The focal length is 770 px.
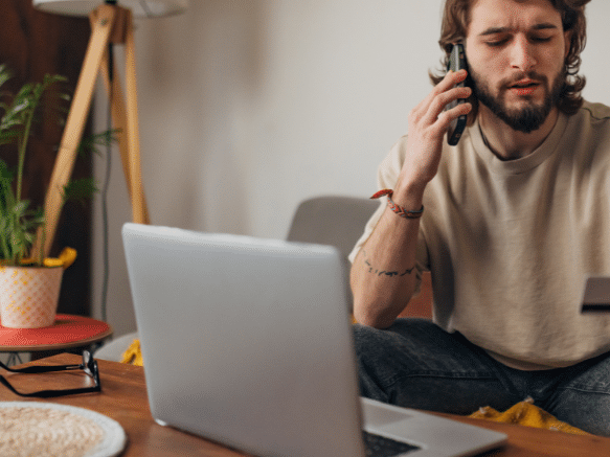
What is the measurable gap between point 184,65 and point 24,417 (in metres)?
2.12

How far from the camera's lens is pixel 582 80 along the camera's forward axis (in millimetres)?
1513

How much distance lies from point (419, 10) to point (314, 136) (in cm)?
53

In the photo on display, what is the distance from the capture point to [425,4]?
233 cm

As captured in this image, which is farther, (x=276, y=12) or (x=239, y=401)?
(x=276, y=12)

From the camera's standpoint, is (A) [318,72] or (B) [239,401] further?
(A) [318,72]

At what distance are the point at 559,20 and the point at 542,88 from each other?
14 cm

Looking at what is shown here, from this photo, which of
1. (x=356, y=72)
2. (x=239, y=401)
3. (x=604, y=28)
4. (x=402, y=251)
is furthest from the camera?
(x=356, y=72)

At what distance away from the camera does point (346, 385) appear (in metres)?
0.65

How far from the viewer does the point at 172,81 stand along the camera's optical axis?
2846 millimetres

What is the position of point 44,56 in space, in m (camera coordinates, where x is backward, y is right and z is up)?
(-2.84, -0.94, 0.62)

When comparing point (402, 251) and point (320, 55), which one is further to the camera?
point (320, 55)

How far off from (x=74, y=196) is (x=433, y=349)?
4.19 ft

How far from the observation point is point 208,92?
277cm

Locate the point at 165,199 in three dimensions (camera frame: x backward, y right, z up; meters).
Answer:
(-2.91, -0.52, 0.11)

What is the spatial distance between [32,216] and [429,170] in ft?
6.31

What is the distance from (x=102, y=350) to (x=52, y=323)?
152mm

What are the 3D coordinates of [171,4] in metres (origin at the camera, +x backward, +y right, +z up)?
(-2.42, -0.42, 0.70)

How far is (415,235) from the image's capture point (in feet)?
4.37

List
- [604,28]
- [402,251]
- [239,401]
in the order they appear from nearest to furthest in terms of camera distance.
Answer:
1. [239,401]
2. [402,251]
3. [604,28]

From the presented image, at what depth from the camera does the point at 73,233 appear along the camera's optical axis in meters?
2.99

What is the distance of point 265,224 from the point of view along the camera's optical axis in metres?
2.70

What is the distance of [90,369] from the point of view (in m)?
1.05
